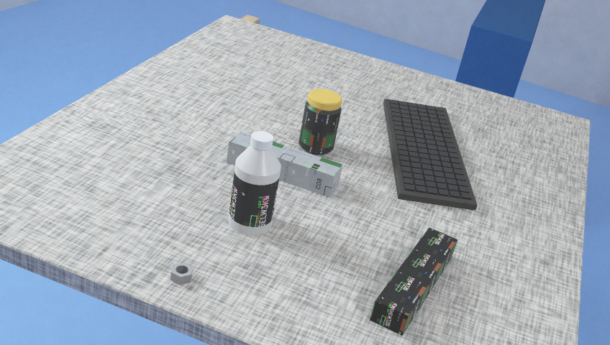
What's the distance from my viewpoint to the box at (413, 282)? It's roughly 93.2 centimeters from the lens.
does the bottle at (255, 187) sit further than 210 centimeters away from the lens No.
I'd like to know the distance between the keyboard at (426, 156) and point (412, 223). About 20.0 centimeters, straight-line.
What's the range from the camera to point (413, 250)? 99.2 centimeters, roughly.
